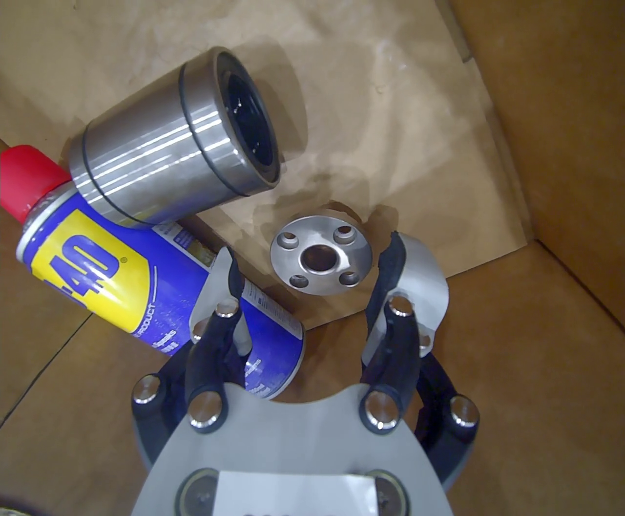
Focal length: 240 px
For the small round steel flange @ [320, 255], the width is 2.1 inches.
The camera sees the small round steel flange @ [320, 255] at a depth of 5.4 inches.
